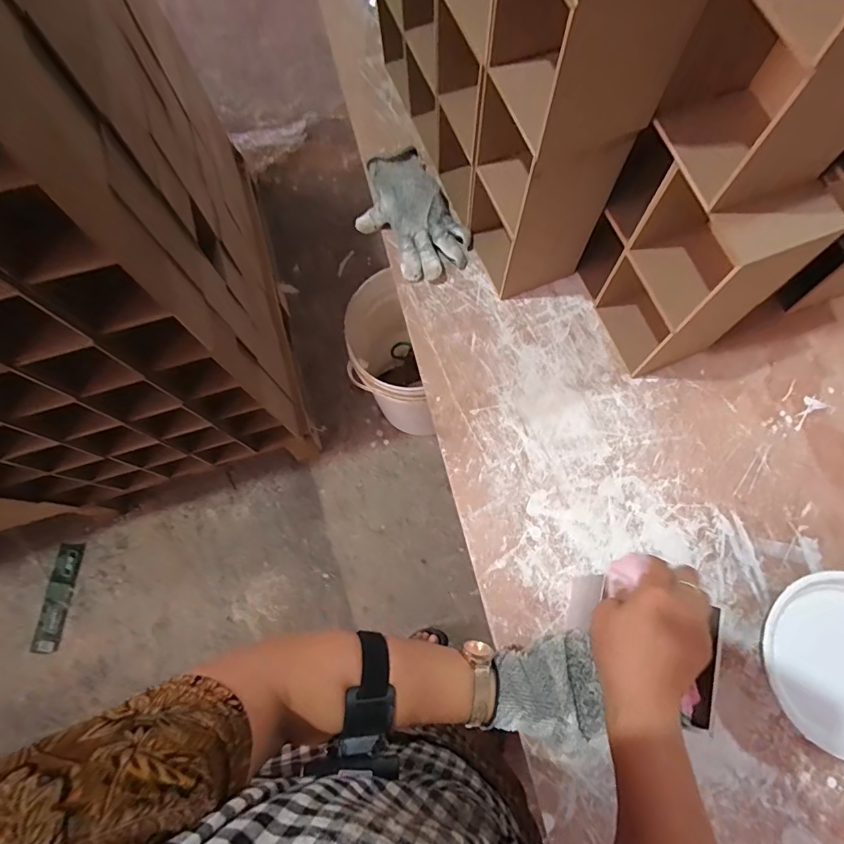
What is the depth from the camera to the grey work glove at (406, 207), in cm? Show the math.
Opposite edges: (367, 161), (440, 281)
Physical size across the view: about 18.9 cm
Apparent size = sqrt((440 - 367)^2 + (281 - 161)^2) = 140 px
Focal length: about 460 px
Distance = focal length * physical size / apparent size = 460 * 18.9 / 140 = 62.1 cm
